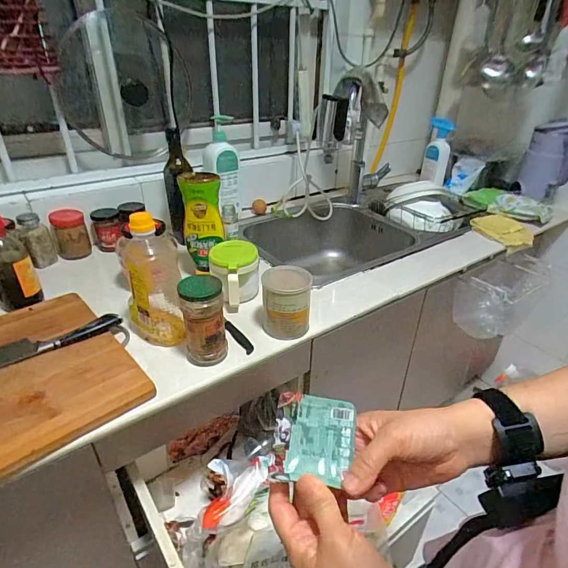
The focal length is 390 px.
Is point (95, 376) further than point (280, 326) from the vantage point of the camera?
No

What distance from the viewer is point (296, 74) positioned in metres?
1.23

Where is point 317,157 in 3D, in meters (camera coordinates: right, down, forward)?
(0.111, -0.419, 1.328)

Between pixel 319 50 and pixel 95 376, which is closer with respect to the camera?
pixel 95 376

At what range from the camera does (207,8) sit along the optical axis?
1053 millimetres

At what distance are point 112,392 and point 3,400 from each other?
144mm

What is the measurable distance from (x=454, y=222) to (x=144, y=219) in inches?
35.01

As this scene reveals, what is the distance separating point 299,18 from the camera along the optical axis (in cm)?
110.5

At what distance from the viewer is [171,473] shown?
87.8 centimetres

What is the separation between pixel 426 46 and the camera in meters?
1.36

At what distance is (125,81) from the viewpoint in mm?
1000

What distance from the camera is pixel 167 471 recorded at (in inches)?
34.57

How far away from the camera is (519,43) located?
3.559ft

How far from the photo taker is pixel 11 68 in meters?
0.77

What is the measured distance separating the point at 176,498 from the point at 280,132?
1123 millimetres

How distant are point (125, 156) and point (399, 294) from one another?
783 millimetres

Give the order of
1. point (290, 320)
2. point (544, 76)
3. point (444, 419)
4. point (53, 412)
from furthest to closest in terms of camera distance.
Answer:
point (544, 76), point (290, 320), point (53, 412), point (444, 419)

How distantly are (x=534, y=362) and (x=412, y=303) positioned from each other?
2.362ft

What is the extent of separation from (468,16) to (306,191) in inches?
30.60

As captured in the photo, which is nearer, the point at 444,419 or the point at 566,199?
the point at 444,419

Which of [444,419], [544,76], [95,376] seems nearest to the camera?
[444,419]

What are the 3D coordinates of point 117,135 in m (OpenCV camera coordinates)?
(-0.438, -0.389, 1.063)

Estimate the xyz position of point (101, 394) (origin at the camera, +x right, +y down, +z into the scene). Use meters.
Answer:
(-0.256, 0.157, 0.552)
